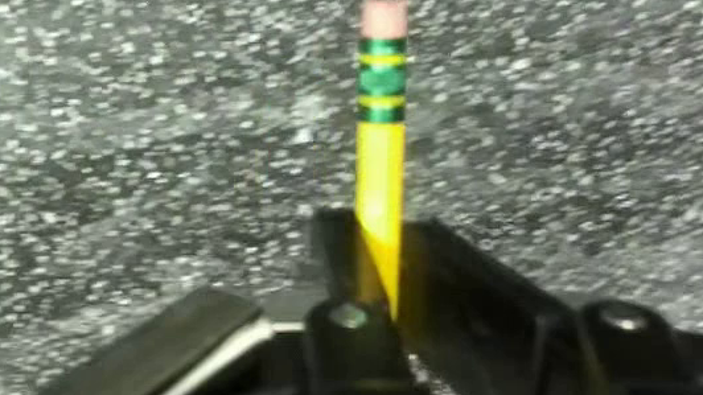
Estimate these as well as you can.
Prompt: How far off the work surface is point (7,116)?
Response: It's 0.0 cm up.

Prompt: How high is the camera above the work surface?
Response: It's 26.8 cm up.

